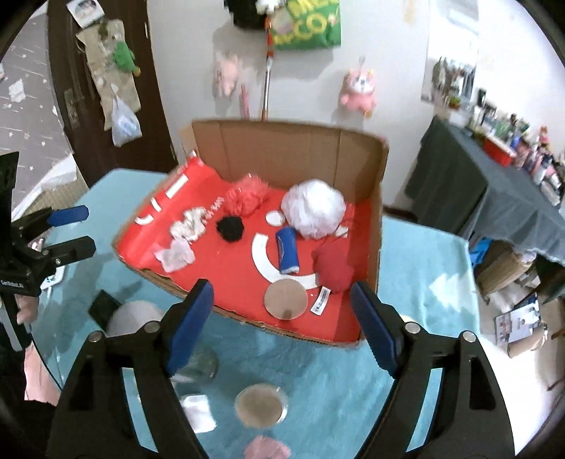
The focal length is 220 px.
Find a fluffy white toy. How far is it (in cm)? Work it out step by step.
Position in the image: (313, 208)
Edges: (295, 228), (332, 187)
Apparent size = √((332 − 295)² + (228 − 187)²) = 55 px
Physical size ≈ 8.1 cm
Distance from the camera = focal length × physical size ÷ apparent size = 220 × 8.1 ÷ 55 = 32.4 cm
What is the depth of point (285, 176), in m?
0.392
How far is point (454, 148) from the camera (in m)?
0.612
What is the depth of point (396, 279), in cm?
27.6
